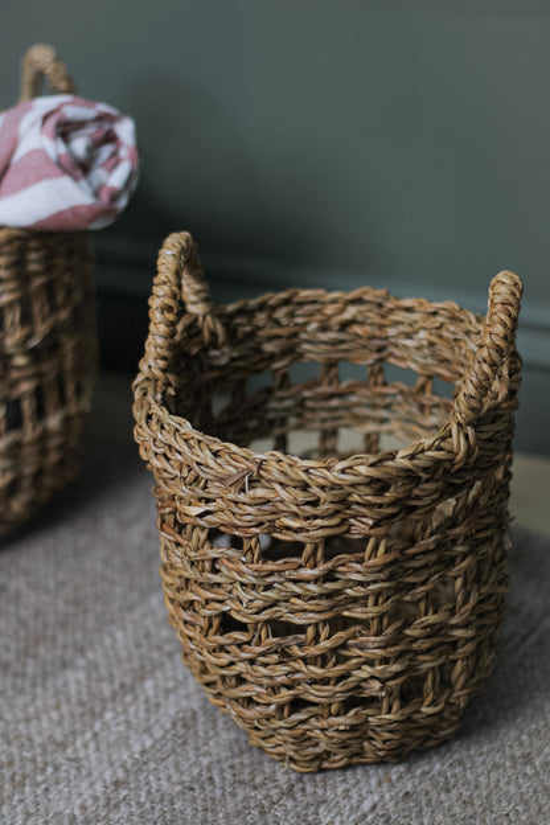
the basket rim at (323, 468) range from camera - 826 mm.
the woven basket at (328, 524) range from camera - 840 mm.
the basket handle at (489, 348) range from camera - 858 mm.
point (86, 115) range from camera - 1138 mm.
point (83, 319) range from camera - 1217 mm.
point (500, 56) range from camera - 1233 mm.
